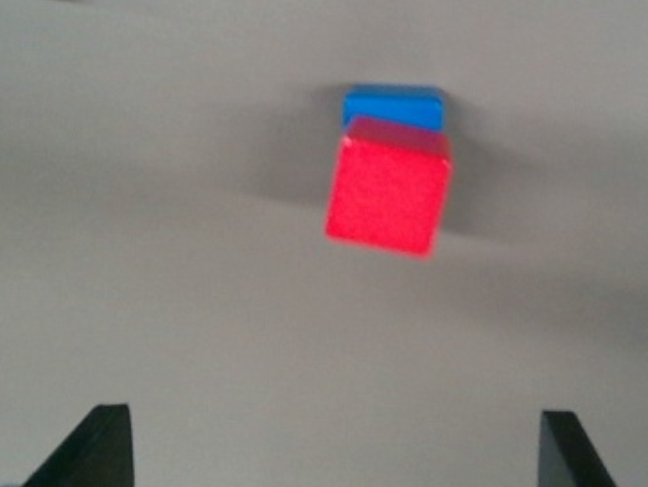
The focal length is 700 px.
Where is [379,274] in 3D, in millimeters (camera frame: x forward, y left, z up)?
(427, -34, -18)

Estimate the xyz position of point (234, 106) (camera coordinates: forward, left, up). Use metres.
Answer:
(0.401, 0.051, 0.079)

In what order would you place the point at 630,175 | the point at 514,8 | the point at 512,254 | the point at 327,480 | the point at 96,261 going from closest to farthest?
the point at 514,8 → the point at 630,175 → the point at 512,254 → the point at 96,261 → the point at 327,480

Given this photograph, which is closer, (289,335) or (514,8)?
(514,8)

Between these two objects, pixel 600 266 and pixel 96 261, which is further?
pixel 96 261

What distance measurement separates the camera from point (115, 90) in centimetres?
40.7

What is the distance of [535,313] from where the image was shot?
423mm

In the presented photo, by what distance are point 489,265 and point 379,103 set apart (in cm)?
13.1

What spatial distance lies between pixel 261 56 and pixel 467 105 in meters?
0.12

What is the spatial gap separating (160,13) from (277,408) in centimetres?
25.8

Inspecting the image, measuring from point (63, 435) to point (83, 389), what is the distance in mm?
41

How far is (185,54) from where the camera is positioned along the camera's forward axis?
1.291ft

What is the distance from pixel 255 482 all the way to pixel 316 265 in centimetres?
16.7

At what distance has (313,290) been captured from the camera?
0.44m

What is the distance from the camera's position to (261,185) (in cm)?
41.6

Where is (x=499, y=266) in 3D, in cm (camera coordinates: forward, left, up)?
(41.5, -10.6, -1.4)

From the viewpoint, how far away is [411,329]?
438 mm

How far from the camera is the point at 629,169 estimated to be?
0.38m

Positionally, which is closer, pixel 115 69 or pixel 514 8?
pixel 514 8

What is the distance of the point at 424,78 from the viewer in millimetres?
380

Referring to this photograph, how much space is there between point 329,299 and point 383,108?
0.460ft

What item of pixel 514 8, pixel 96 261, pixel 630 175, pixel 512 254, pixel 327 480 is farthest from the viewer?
pixel 327 480

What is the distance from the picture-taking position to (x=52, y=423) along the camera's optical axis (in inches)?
19.62
